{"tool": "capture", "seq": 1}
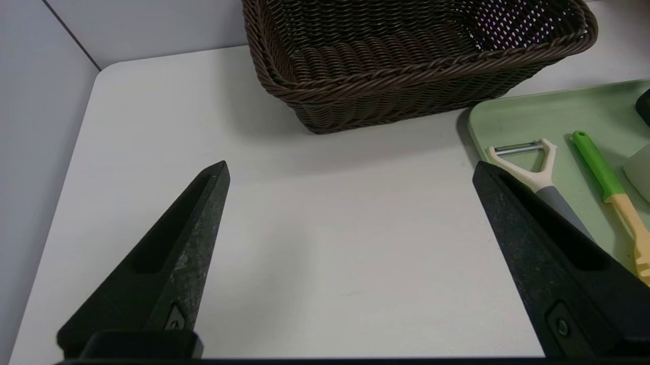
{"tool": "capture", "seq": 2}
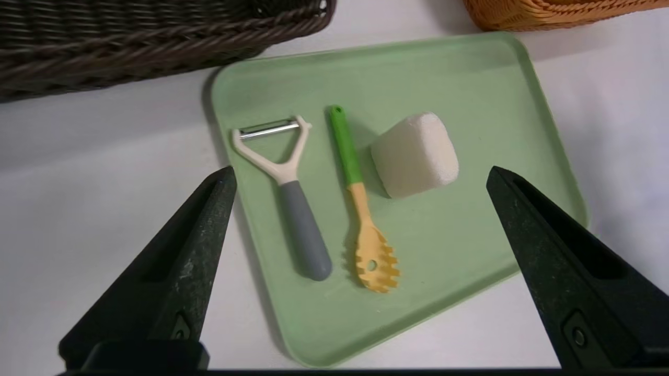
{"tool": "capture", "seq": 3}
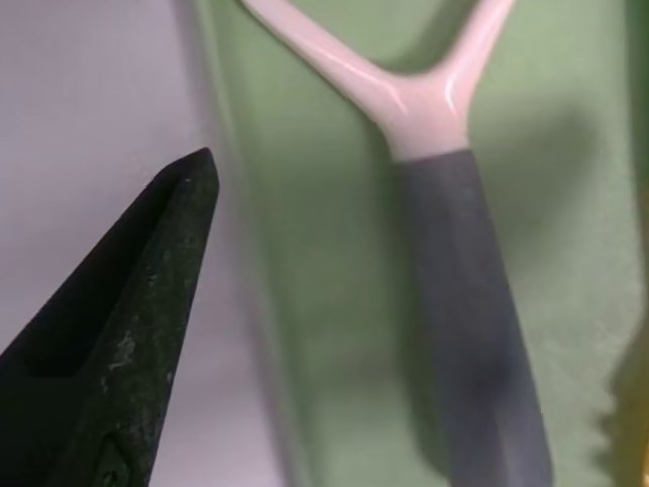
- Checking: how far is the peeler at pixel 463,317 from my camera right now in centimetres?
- The camera is 13.8 cm from the peeler at pixel 463,317.
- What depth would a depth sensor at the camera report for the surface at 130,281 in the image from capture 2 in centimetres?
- Looks like 7.2 cm.
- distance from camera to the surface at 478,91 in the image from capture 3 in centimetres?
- Roughly 14.8 cm from the viewpoint.
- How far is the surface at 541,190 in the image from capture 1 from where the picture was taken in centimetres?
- I'd estimate 29.4 cm.
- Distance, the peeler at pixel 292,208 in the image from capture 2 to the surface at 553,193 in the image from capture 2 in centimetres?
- They're about 32.2 cm apart.
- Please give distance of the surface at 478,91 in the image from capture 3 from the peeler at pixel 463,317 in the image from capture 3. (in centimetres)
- I'd say 5.3 cm.
